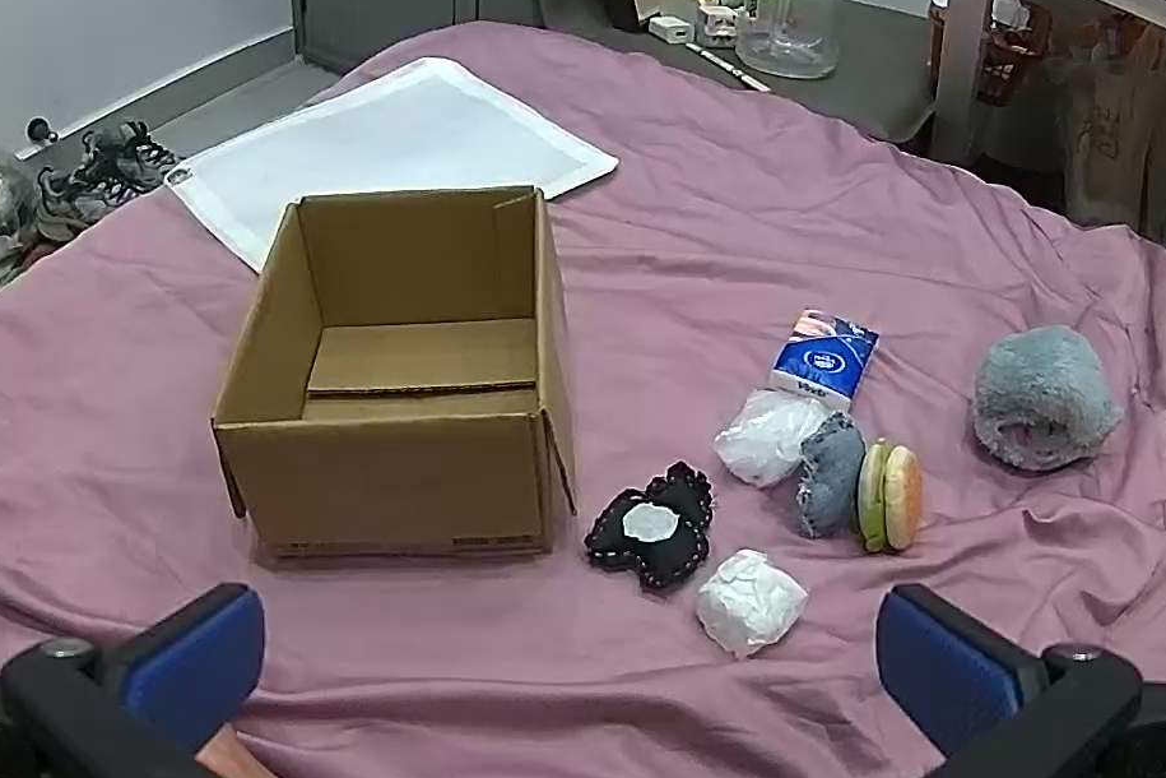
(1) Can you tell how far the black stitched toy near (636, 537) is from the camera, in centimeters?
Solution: About 45.7 cm.
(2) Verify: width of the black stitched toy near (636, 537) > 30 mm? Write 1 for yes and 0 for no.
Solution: 1
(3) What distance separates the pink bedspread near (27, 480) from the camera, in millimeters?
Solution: About 495 mm.
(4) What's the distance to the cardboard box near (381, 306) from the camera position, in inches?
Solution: About 23.4 in.
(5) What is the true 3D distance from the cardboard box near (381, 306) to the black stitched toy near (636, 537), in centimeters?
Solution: About 23.9 cm.
